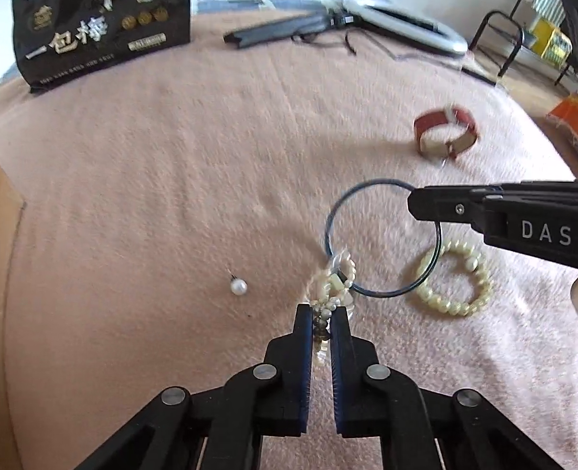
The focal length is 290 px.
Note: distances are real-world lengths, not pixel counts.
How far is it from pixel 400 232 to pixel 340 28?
362mm

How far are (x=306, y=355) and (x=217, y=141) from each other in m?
0.18

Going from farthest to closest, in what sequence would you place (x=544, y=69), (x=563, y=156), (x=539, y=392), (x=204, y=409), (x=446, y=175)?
1. (x=544, y=69)
2. (x=563, y=156)
3. (x=446, y=175)
4. (x=539, y=392)
5. (x=204, y=409)

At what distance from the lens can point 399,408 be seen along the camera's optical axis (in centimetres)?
6.0

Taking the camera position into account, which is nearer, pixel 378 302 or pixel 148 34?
pixel 378 302

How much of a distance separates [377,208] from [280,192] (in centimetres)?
6.7

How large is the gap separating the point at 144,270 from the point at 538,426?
0.957 feet

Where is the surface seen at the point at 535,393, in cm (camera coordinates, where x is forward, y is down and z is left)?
(13.3, 11.7, -17.6)

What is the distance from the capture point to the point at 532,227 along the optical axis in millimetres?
69

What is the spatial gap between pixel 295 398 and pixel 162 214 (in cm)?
14.6

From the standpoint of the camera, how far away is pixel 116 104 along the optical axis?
0.23 m

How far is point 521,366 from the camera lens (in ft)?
0.47

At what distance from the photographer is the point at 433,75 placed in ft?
1.08

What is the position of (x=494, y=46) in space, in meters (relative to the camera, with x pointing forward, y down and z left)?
(1.455, -1.440, -1.482)

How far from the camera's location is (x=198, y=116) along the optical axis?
0.23 m

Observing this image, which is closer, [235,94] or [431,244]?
[431,244]

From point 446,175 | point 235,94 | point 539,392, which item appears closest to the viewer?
point 539,392

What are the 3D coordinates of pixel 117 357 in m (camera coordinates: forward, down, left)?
(0.131, 0.066, 0.095)

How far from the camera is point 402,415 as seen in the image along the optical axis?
5.8 cm

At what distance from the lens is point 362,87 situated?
0.28 m

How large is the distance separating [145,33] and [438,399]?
16.14 inches

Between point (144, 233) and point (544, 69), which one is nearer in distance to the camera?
point (144, 233)

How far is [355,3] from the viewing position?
15.50 inches
